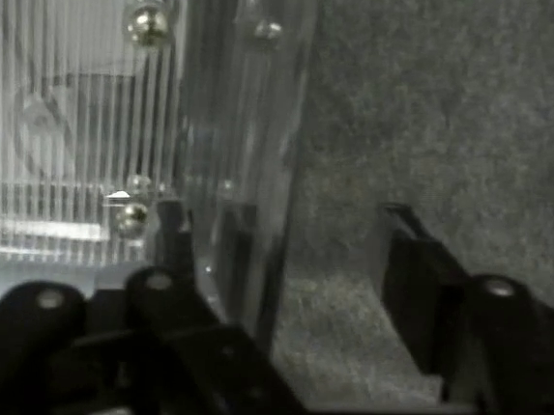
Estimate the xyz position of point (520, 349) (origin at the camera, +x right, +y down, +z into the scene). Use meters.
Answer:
(0.034, 0.020, 0.108)

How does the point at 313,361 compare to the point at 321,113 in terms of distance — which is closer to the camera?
the point at 321,113

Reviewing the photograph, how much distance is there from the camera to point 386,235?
0.172 m

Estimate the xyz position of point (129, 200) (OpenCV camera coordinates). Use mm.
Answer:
(-42, -2, 198)

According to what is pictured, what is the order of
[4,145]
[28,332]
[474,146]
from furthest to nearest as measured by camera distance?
[474,146]
[4,145]
[28,332]

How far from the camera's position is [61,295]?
114mm

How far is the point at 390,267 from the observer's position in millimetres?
169

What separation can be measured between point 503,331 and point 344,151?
0.106 metres

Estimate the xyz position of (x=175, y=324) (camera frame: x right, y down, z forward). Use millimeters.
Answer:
(-16, 18, 108)

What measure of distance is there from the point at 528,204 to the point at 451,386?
0.337 ft

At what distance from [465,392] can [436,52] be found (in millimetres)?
112

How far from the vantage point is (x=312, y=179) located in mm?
214

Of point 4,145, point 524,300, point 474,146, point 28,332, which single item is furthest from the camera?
point 474,146

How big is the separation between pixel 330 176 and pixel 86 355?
11.7 cm

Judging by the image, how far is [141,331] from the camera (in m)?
0.114

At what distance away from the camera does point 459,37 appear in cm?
20.2

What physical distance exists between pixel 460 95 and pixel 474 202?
3.3 centimetres

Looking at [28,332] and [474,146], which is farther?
[474,146]

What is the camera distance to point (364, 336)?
0.778 feet

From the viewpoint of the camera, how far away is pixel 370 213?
0.723 ft

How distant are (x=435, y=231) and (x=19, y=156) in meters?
0.125

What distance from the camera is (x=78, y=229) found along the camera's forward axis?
0.199m

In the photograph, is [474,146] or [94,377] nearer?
[94,377]
